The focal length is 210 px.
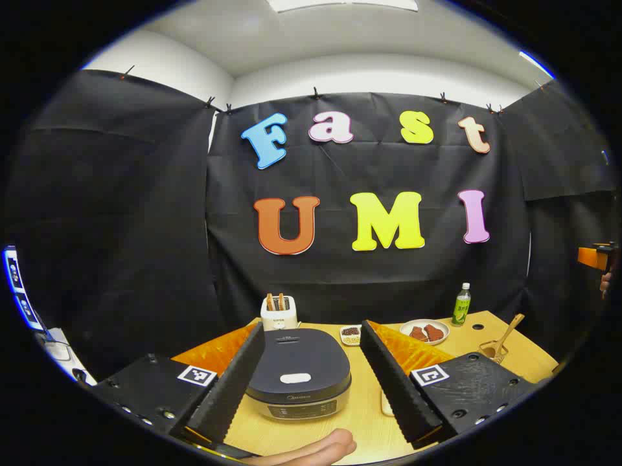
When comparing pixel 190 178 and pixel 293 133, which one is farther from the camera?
pixel 293 133

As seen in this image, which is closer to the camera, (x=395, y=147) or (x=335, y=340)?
(x=335, y=340)

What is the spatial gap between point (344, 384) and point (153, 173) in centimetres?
103.6

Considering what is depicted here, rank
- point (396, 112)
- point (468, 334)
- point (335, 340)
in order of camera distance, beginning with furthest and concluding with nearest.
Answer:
point (396, 112)
point (468, 334)
point (335, 340)

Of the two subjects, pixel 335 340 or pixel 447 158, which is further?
pixel 447 158

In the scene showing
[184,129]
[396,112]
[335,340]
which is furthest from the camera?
[396,112]

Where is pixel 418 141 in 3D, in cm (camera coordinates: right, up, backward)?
(54.3, 53.9, -85.5)

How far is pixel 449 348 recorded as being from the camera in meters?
0.468

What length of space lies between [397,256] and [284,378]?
78.3 centimetres

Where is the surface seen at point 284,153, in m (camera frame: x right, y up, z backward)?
(-0.140, 0.458, -0.973)

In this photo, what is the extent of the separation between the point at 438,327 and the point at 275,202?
964 millimetres

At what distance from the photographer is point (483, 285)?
757mm

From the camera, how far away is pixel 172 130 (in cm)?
71.2

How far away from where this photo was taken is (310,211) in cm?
95.1

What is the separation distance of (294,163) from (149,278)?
913 millimetres

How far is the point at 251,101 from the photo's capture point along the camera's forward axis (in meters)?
1.172

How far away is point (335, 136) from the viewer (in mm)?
930

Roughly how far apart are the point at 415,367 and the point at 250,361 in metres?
0.096

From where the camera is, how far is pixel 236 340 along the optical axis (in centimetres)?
10.8

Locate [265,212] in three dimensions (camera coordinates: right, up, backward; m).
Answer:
(-0.222, 0.112, -0.978)

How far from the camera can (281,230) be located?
96.8cm

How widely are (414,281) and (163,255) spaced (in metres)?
1.143

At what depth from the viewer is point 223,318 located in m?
0.986
